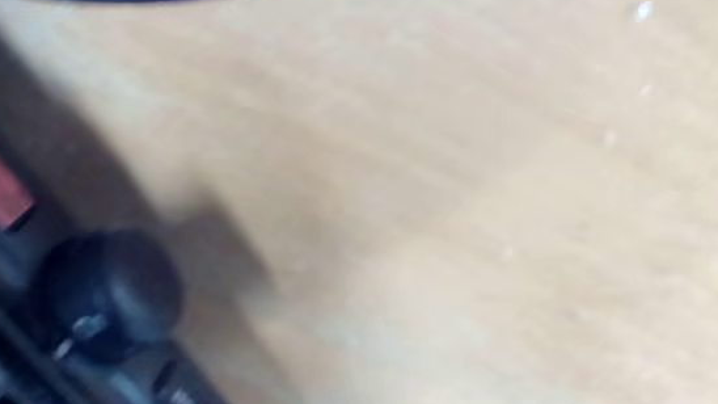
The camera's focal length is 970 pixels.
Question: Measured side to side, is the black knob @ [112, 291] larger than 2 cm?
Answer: Yes.

